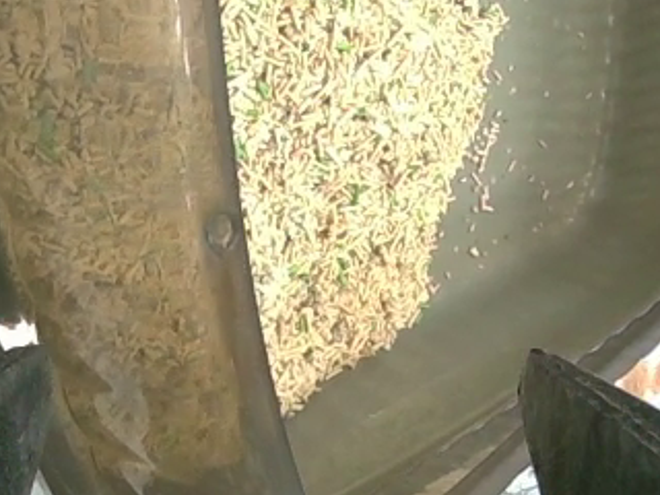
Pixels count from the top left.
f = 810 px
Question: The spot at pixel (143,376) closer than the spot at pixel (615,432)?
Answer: no

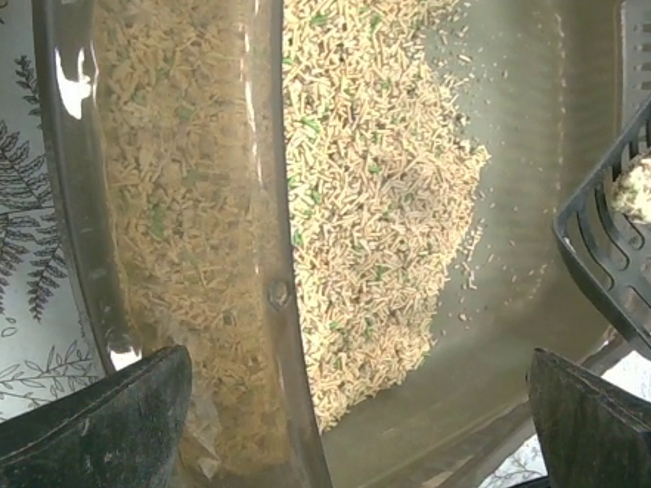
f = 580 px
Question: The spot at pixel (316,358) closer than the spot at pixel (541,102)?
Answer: yes

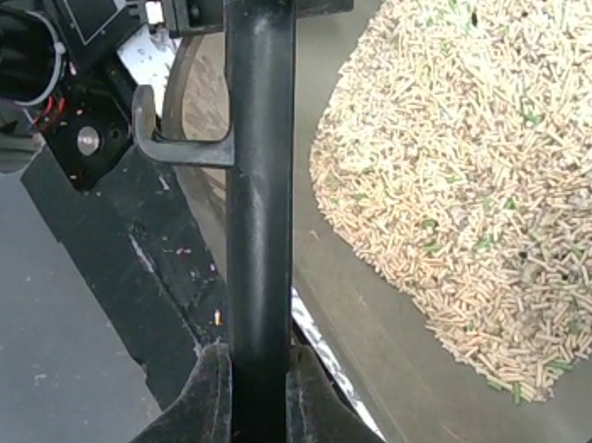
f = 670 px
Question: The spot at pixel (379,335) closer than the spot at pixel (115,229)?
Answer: yes

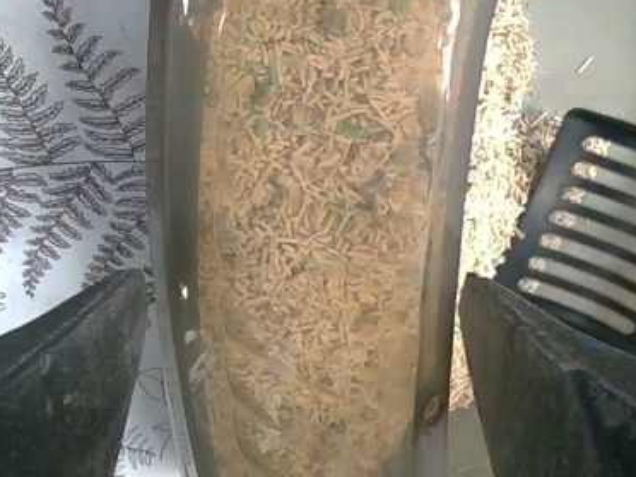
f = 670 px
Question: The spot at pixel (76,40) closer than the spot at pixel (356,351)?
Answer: no

